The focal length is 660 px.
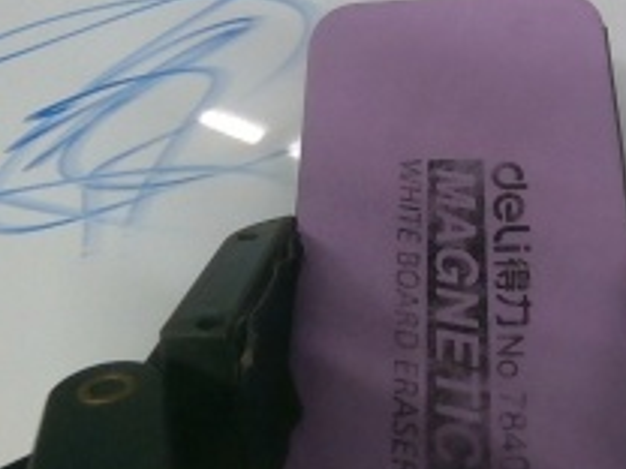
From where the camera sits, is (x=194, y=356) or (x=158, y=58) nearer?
(x=194, y=356)

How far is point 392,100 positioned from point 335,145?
1.1 cm

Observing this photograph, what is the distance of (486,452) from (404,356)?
0.051 feet

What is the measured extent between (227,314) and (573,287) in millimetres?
44

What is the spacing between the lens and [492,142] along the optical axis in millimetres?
89

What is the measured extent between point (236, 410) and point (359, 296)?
24 millimetres

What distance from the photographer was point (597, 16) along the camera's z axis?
0.300ft

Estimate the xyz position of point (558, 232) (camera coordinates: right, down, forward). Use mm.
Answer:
(33, 0, 83)

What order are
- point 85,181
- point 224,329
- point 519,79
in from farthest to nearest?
point 85,181 > point 519,79 > point 224,329

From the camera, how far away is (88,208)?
0.480 ft

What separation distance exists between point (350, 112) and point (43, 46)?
0.335 ft

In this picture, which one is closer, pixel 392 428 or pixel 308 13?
pixel 392 428

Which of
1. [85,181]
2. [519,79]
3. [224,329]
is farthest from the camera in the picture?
[85,181]

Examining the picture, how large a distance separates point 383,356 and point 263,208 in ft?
0.197

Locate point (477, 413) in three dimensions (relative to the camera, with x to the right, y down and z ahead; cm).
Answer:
(2.0, 2.2, 7.9)

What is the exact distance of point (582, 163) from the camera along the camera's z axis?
85 mm

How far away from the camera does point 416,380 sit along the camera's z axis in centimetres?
8.2

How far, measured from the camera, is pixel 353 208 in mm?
91

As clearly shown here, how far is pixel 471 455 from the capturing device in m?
0.078

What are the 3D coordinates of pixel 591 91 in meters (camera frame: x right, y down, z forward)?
(0.039, -0.020, 0.088)

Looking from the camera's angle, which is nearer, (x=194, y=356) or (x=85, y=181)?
(x=194, y=356)

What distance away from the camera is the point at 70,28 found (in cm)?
16.6

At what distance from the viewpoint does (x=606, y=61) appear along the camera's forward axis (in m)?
0.089
